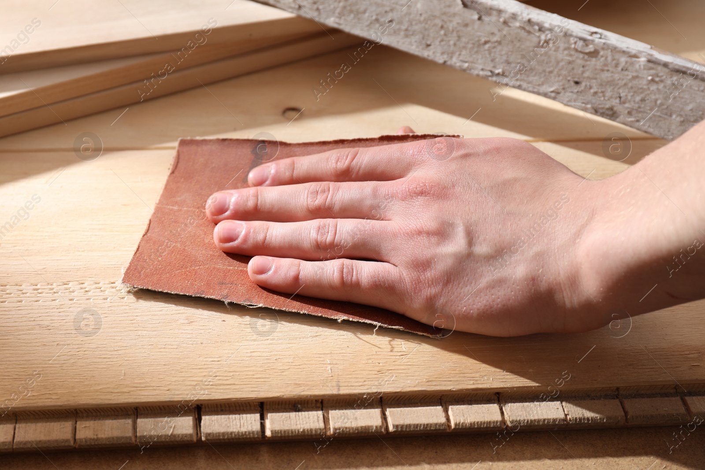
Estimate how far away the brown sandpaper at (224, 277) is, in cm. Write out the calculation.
Endpoints: (122, 281), (430, 137)
Real size ≈ 15.5 cm
Size in the image = √((430 − 122)² + (281 − 137)²) = 340 px
Focal length ≈ 1290 px
Depth = focal length × real size ÷ size in the image = 1290 × 15.5 ÷ 340 = 58.8 cm
